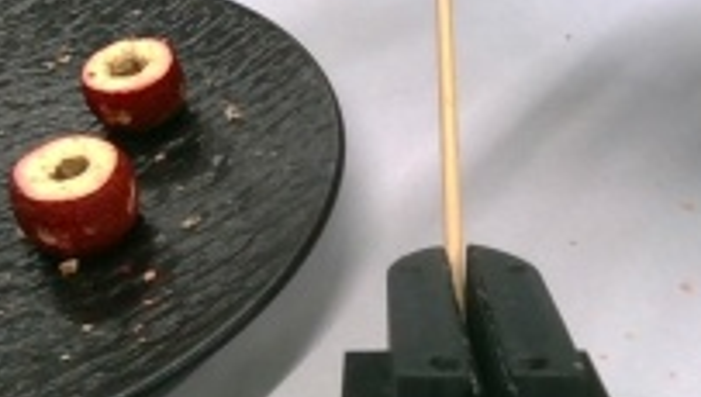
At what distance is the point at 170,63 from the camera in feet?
0.749

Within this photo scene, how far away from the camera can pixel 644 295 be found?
0.197 m

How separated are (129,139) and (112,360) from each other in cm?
9.1

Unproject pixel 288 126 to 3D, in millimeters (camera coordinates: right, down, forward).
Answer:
(-18, -20, 221)

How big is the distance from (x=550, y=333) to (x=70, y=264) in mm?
142

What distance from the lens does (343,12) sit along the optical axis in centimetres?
31.7

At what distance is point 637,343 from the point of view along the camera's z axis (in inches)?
7.26

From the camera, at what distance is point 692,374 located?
17.7cm

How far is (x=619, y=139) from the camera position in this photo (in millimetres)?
251

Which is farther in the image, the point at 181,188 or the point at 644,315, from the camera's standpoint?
the point at 181,188

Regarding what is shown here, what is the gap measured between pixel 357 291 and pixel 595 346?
63mm

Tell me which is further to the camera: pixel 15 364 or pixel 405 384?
pixel 15 364

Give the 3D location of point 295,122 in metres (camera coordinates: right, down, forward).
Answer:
(-0.016, -0.021, 0.222)

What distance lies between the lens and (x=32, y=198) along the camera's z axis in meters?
0.182

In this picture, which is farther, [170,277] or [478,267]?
[170,277]

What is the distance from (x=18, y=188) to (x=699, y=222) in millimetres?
187

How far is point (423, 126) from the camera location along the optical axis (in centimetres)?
25.6
